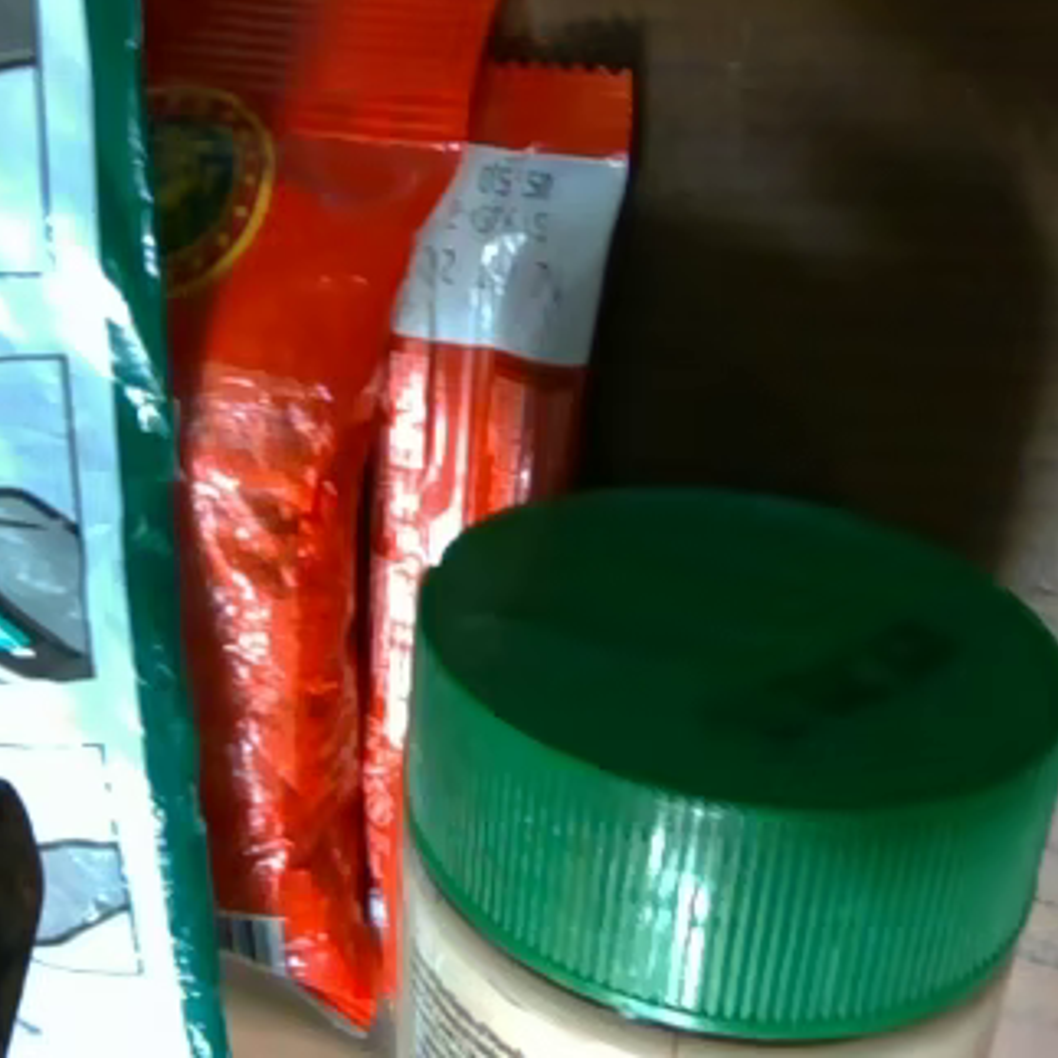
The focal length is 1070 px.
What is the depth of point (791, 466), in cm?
13.7
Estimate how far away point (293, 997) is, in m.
0.180
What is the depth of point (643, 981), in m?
0.088
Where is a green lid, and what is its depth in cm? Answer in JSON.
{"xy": [738, 745], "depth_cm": 8.8}
